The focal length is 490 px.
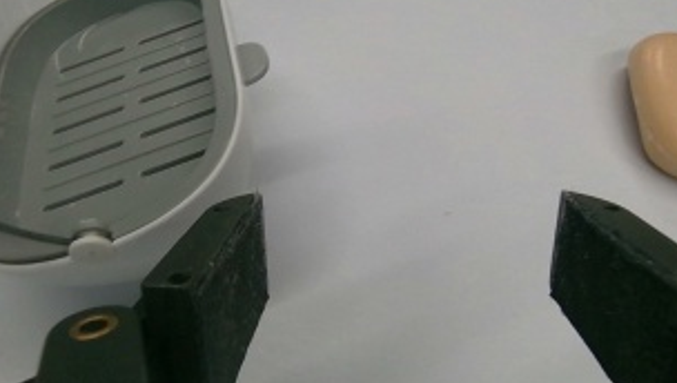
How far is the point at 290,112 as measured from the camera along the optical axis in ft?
0.712

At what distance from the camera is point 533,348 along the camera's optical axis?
0.155 m

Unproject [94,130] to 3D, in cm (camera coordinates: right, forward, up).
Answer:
(-7.8, 15.9, 2.0)

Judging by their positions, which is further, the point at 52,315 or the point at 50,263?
the point at 52,315

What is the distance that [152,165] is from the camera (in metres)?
0.145

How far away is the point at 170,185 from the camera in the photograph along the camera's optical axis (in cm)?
13.8

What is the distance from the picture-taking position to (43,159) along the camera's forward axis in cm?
15.5

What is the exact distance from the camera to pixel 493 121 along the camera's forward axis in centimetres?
22.0

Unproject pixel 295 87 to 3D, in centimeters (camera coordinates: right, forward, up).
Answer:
(-2.0, 22.7, 4.8)

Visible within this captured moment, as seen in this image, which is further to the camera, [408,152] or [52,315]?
[408,152]

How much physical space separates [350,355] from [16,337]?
0.103 metres

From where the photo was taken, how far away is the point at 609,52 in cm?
25.7

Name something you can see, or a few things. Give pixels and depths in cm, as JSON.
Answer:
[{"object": "dish", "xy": [79, 121], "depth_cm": 16.3}]

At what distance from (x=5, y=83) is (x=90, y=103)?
0.028 m

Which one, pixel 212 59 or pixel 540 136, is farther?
pixel 540 136

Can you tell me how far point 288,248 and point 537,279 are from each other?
0.091 metres

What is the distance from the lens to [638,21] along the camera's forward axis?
0.277 m

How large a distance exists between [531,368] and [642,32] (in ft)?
0.731
